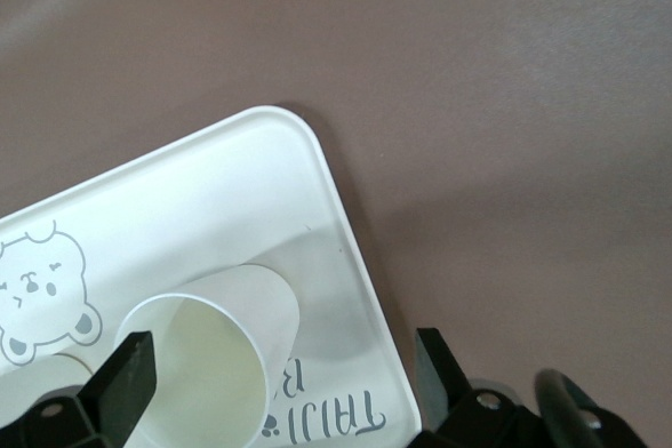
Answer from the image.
Q: jaws left of the tray at column 45, row 281? Yes or no?
A: no
Q: The tray at column 45, row 281 stays where it is. Does the cup at column 223, row 328 need to be moved left or right to reach it?
A: left
